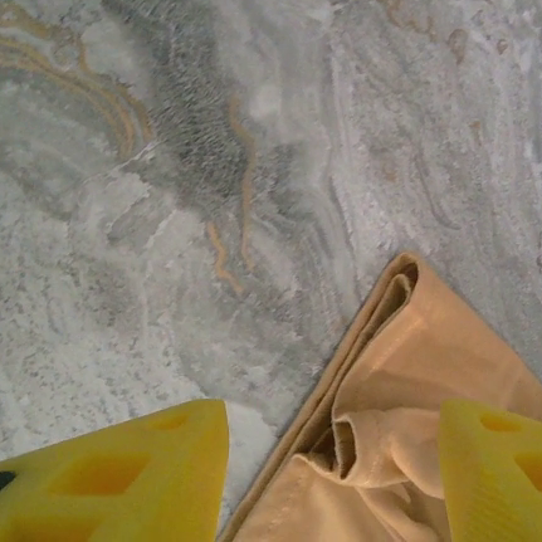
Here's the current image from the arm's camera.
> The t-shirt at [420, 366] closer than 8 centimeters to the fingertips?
no
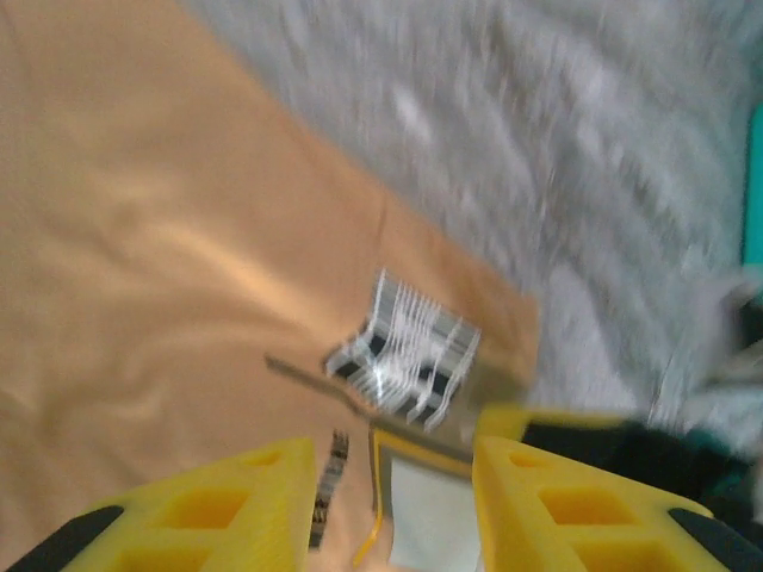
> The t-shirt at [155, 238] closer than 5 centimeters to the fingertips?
no
